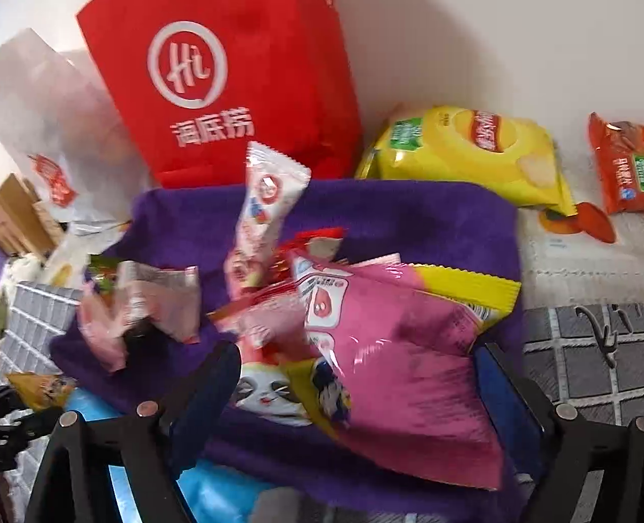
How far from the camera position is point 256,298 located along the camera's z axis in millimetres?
159

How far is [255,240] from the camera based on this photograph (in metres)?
0.160

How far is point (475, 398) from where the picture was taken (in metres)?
0.093

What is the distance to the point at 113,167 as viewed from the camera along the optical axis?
12.05 inches

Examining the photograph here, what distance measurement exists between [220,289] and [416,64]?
0.282 meters

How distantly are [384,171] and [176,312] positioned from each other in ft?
0.647

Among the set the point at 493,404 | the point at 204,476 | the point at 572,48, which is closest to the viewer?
the point at 493,404

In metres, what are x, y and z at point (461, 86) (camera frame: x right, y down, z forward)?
(0.140, -0.183, 0.264)

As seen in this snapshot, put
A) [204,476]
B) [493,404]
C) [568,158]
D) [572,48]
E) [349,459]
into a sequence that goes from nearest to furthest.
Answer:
[493,404] → [204,476] → [349,459] → [572,48] → [568,158]

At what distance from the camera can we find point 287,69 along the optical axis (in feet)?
0.635

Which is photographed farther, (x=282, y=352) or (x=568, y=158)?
(x=568, y=158)

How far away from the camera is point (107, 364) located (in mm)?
192

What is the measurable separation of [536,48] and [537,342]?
28.2 centimetres

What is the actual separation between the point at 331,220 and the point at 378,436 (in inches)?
6.93

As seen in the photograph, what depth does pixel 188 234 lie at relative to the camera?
0.955 feet

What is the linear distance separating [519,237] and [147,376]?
0.998ft

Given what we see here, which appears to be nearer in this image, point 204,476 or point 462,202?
point 204,476

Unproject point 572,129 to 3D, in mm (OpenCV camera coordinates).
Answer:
(279, -153, 247)

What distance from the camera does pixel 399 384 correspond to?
0.093 metres

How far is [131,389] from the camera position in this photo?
0.624ft

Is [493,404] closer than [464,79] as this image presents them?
Yes

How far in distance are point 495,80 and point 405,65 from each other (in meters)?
0.097

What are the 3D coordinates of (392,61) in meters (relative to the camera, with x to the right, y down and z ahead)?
(0.066, -0.204, 0.266)
